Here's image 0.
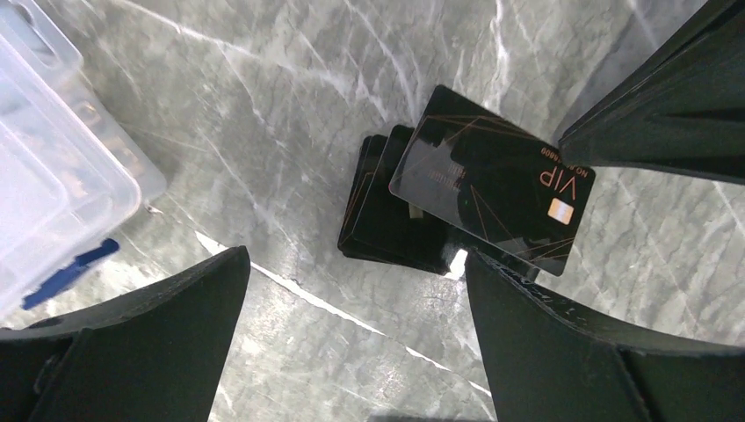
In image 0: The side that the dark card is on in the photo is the right.
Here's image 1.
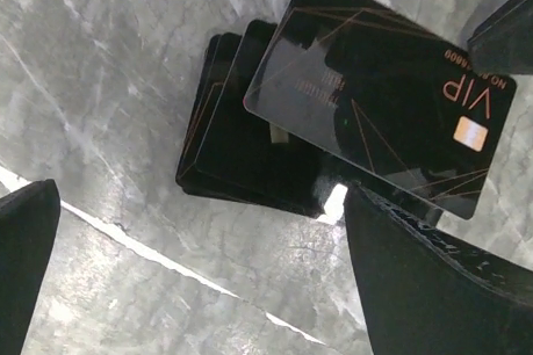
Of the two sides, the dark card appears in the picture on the right.
